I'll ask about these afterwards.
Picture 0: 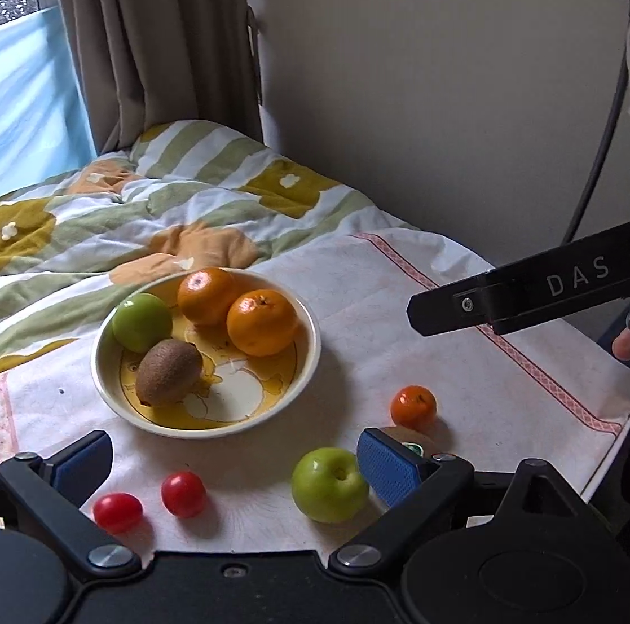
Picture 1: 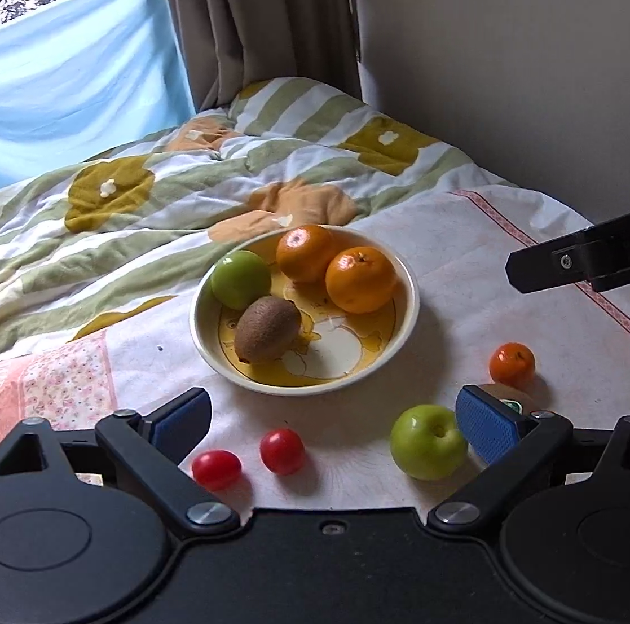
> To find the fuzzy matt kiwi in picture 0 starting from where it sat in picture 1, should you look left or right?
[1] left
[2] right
1
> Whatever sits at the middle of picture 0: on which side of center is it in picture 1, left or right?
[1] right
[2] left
1
